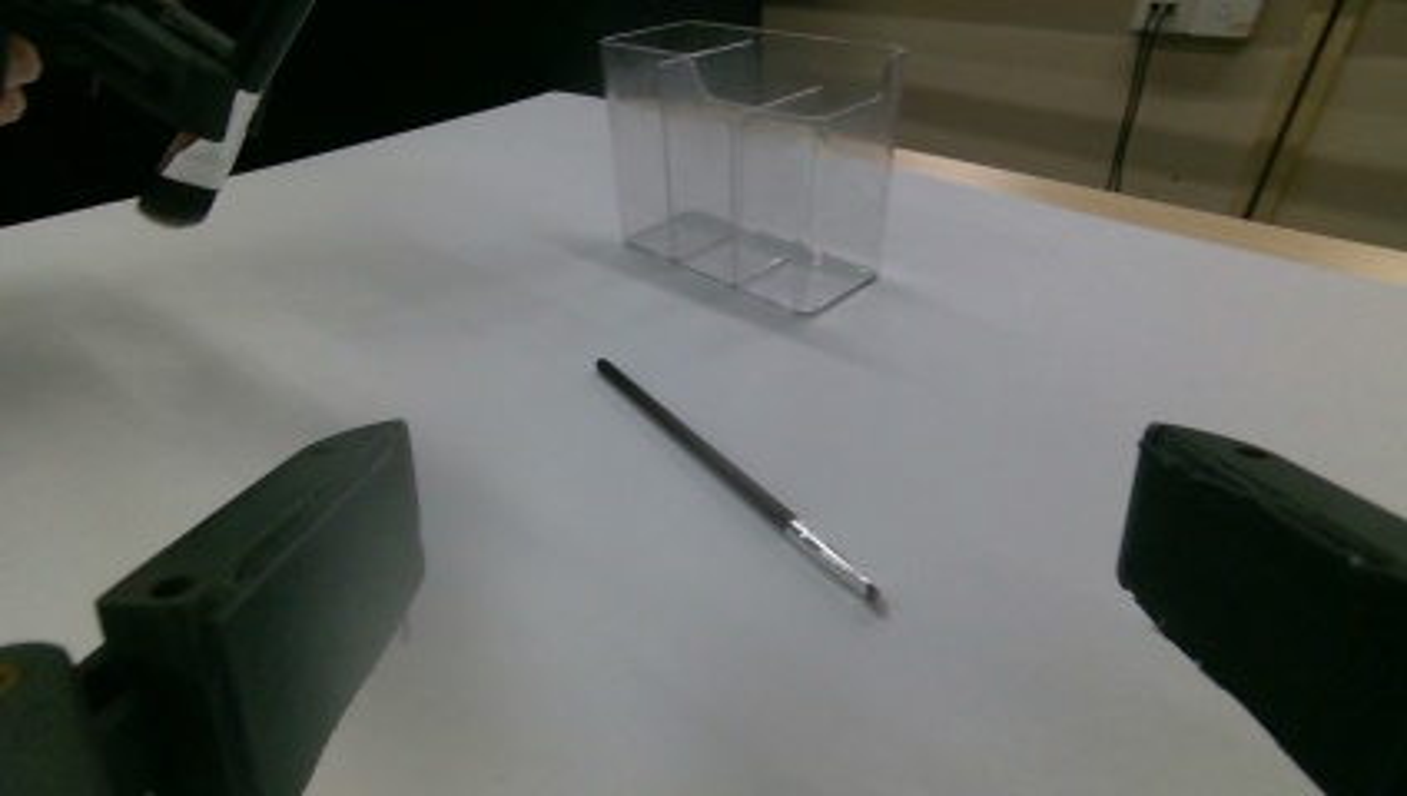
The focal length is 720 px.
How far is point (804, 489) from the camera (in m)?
0.228
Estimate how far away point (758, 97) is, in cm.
34.2
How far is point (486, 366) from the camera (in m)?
0.292
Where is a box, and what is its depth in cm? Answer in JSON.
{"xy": [784, 121], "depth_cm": 27.0}
